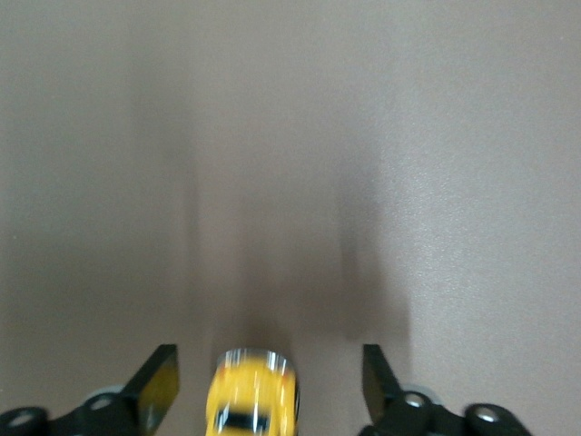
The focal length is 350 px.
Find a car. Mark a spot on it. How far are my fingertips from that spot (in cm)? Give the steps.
Where the fingertips would meet: pixel (271, 355), depth ≈ 16.4 cm
Car: pixel (252, 398), depth ≈ 16.3 cm
Forward = object depth - fingertip depth = 16.3 - 16.4 = -0.1 cm
Right of the fingertips ≈ -0.9 cm
Down from the fingertips ≈ 2.0 cm
Distance = sqrt(forward^2 + right^2 + down^2) = sqrt((-0.1)^2 + (-0.9)^2 + 2.0^2) = 2.2 cm
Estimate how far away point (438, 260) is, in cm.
17.9
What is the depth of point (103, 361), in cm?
20.7
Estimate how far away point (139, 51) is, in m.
0.208
